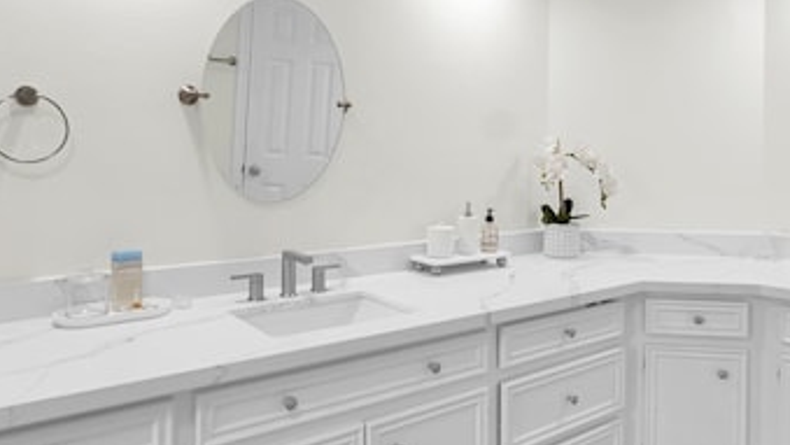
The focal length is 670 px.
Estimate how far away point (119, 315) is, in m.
1.715
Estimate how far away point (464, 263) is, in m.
2.481
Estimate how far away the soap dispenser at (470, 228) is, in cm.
263.1
